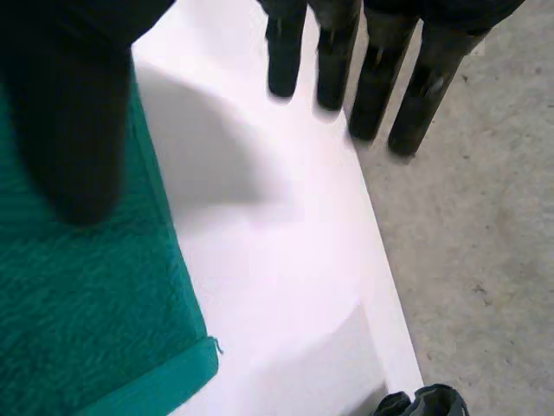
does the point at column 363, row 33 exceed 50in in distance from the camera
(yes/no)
no
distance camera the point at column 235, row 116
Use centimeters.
23.0
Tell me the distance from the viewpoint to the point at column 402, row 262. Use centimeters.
49.9
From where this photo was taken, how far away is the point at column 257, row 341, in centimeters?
18.4
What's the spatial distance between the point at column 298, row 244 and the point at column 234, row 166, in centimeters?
8.2
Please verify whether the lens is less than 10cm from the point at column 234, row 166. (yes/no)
no
